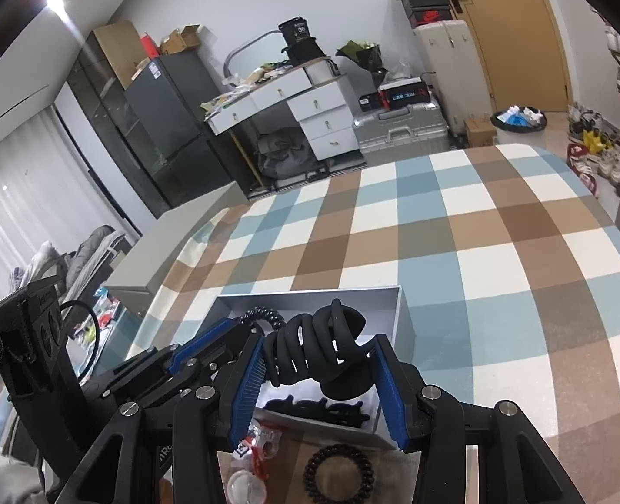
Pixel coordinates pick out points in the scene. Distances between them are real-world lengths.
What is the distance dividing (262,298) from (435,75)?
57.26 inches

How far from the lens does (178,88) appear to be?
1518 millimetres

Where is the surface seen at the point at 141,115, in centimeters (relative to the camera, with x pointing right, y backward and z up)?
(-136.8, -165.6, 113.6)

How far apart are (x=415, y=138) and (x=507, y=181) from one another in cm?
103.7

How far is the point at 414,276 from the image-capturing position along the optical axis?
0.25 m

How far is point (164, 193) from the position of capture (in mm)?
2342

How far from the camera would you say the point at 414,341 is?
0.19 m

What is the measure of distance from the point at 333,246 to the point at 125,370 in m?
0.27

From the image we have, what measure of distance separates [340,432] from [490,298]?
16.4cm

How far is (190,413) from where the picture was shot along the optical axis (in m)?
0.06

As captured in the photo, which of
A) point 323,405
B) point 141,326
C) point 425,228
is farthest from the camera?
point 141,326

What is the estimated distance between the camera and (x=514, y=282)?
0.609 ft

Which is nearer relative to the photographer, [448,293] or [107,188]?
[448,293]

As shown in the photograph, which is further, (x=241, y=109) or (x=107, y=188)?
(x=107, y=188)

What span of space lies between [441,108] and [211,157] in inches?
62.70

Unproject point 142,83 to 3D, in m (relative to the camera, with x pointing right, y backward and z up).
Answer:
(-1.284, -1.450, 1.315)

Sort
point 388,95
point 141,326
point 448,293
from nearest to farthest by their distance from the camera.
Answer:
point 448,293 < point 141,326 < point 388,95

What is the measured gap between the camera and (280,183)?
76.67 inches

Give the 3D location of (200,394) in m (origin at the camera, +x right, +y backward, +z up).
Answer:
(-0.035, -0.071, -0.044)

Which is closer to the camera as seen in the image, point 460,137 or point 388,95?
point 388,95

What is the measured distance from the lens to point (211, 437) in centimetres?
5.9

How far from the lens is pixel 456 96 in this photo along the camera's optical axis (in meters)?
1.09

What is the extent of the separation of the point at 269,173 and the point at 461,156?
5.715ft
